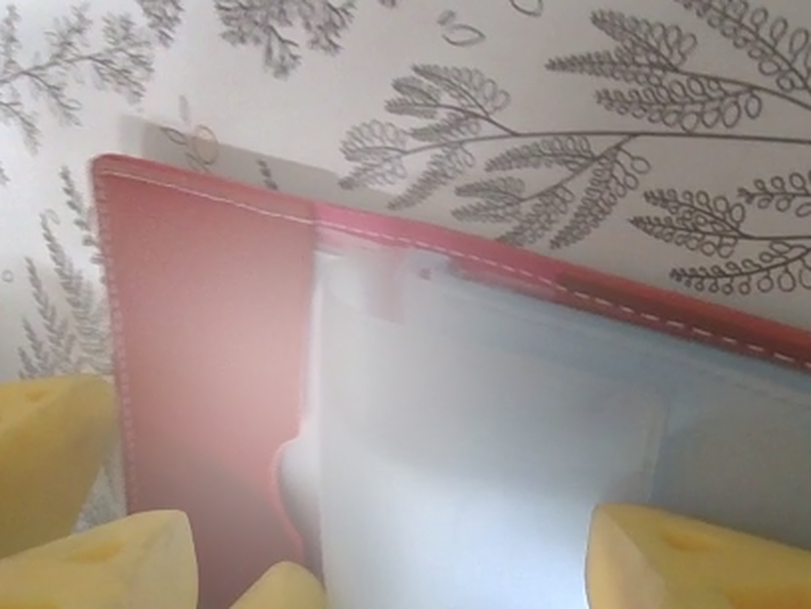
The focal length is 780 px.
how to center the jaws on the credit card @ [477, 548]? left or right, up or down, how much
right by 0.012 meters, down by 0.012 meters
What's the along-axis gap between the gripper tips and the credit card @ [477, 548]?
0.011 meters
